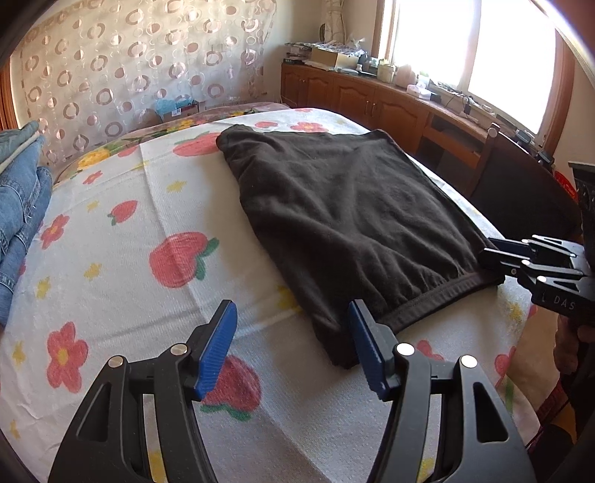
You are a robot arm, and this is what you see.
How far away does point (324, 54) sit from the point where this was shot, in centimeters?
123.0
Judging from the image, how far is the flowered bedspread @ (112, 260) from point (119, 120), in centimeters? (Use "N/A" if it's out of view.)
189.2
